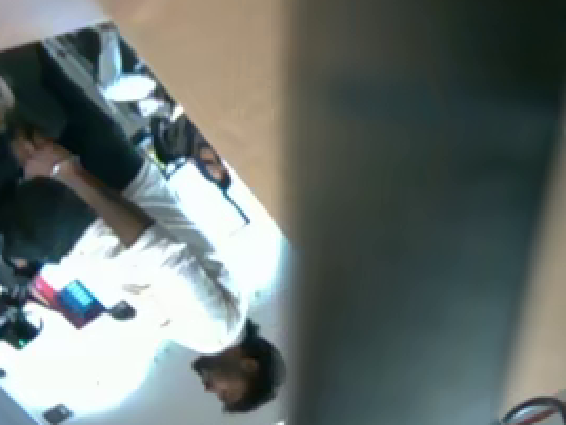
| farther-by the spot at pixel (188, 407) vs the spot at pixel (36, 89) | 2.35 metres |
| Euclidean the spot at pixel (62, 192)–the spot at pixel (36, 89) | 0.33 metres |
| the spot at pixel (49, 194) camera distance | 2.20 metres |
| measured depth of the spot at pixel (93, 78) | 2.64 metres |
